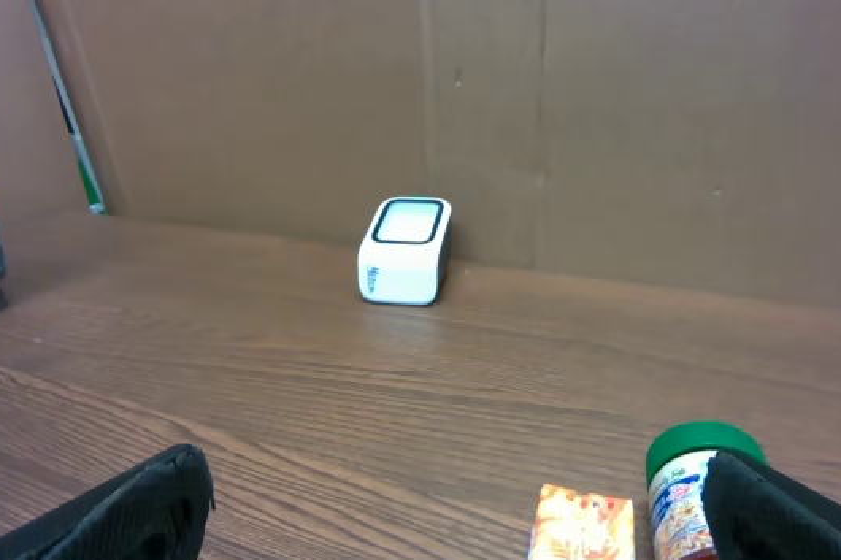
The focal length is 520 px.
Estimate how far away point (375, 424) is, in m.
0.39
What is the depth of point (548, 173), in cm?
59.9
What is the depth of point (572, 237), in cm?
61.7
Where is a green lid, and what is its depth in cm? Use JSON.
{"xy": [703, 435], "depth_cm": 27.7}
